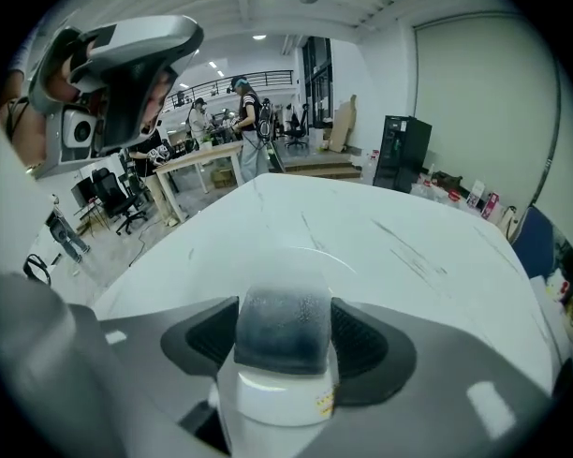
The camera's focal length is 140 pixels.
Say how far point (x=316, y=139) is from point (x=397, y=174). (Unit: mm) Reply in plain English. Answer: Measured in 3D, the distance from point (x=316, y=139) to point (x=397, y=174) is 2761 mm.
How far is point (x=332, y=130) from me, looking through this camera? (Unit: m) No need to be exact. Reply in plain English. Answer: In this image, the depth of point (x=332, y=130) is roughly 3.21 m.
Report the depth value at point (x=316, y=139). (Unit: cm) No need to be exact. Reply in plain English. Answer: The camera sees point (x=316, y=139) at a depth of 338 cm.
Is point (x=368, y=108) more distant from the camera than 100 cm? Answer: yes
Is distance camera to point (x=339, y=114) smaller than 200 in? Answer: yes
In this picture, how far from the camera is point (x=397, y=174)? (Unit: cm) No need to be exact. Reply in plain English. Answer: The distance from the camera to point (x=397, y=174) is 132 cm.
